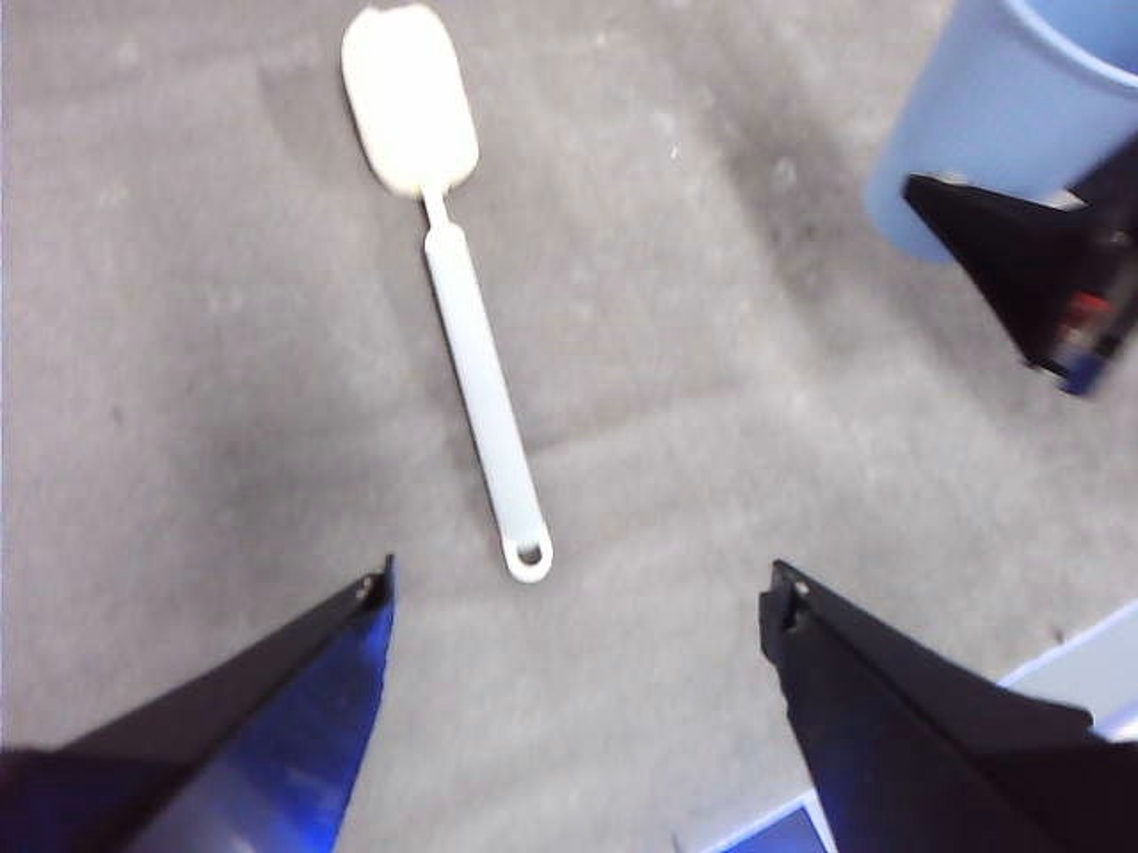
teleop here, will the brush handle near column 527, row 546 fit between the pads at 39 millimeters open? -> yep
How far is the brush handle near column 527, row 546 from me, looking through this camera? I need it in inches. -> 13.6 inches
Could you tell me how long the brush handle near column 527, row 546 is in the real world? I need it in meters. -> 0.174 meters
